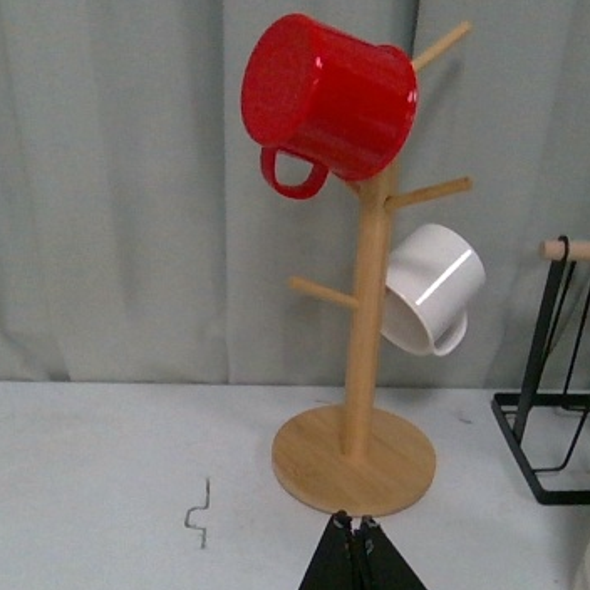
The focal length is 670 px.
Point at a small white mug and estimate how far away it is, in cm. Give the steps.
Position in the image: (436, 275)
Edges: (407, 351), (451, 230)
Apparent size = √((451 - 407)² + (351 - 230)²) = 129 px
Physical size ≈ 9.1 cm
Depth = focal length × physical size / apparent size = 670 × 9.1 / 129 = 47.3 cm
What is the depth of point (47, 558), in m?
0.433
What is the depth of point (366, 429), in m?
0.492
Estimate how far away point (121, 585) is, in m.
0.416
